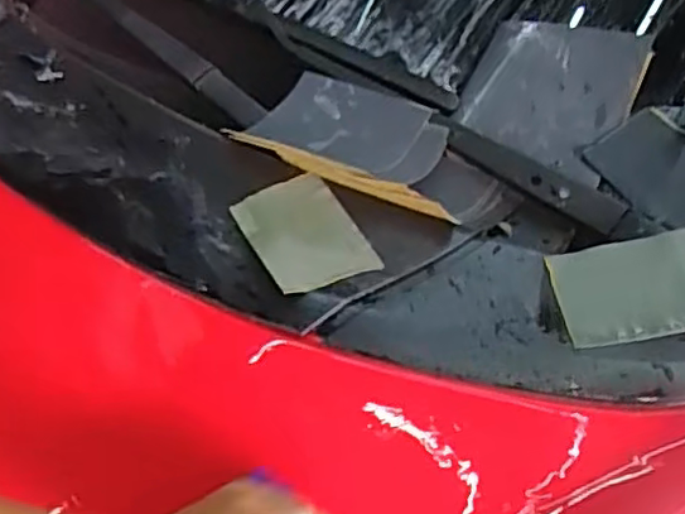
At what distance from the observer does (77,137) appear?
68.8 centimetres

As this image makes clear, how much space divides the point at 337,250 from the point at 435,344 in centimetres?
9.8

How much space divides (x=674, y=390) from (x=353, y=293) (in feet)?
0.661

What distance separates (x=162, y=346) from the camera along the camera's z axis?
510mm

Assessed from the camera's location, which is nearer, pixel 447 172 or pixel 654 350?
pixel 654 350

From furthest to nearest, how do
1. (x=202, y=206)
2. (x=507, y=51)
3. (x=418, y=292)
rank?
(x=507, y=51) > (x=202, y=206) > (x=418, y=292)

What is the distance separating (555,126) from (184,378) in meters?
0.355

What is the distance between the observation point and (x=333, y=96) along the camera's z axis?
0.693 metres

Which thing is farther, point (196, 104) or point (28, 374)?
point (196, 104)

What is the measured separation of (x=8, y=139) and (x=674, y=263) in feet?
1.794

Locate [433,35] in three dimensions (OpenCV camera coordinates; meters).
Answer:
(0.084, -0.205, 0.737)

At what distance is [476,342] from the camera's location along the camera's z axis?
48.4 centimetres

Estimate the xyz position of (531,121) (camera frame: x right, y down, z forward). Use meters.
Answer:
(0.154, -0.110, 0.645)

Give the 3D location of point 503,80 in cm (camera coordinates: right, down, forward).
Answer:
(13.6, -14.9, 66.8)

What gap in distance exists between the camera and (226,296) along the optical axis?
20.98 inches

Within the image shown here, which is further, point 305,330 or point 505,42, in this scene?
point 505,42

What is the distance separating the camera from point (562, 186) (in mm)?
569

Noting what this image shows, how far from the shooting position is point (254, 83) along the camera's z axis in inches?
29.28

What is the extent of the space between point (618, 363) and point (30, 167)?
487 mm

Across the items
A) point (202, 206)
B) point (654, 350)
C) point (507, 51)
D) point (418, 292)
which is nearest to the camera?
point (654, 350)

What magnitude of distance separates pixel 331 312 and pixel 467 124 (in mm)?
235

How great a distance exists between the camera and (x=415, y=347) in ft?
1.599

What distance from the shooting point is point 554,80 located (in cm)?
65.6
